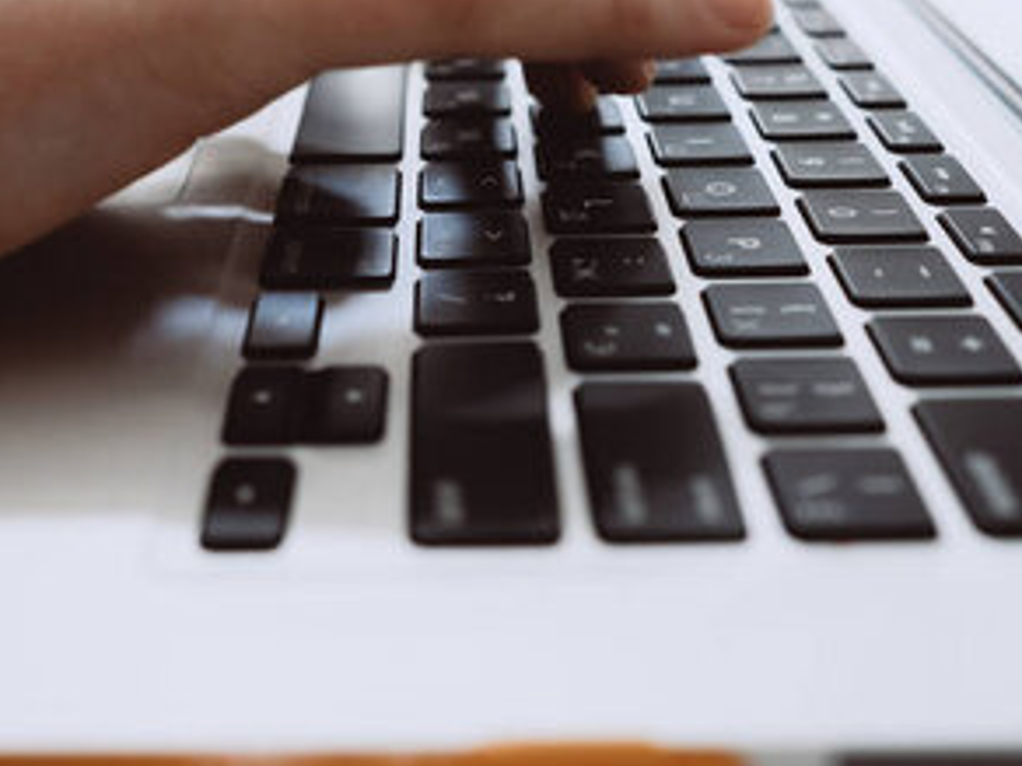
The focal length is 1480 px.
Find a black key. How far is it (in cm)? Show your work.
Pixel: (481, 445)
Edge pixels: (470, 344), (488, 543)
Apparent size = √((488 - 470)² + (543 - 344)²) = 200 px
Real size ≈ 2.3 cm
Distance = focal length × real size / apparent size = 1480 × 2.3 / 200 = 17.0 cm
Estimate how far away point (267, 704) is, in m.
0.145
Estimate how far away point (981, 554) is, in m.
0.158
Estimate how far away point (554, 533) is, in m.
0.161
